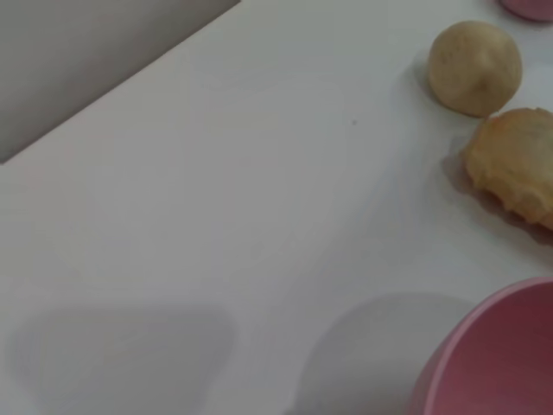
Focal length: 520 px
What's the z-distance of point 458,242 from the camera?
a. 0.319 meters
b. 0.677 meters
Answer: a
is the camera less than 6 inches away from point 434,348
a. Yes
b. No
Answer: b
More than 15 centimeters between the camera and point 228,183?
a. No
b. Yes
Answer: b
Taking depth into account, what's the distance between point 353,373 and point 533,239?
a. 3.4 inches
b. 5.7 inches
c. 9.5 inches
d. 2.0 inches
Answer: b
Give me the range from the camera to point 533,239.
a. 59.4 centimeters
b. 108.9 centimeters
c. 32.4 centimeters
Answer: c
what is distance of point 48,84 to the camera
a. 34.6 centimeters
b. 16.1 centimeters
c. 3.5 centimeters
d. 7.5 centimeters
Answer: a
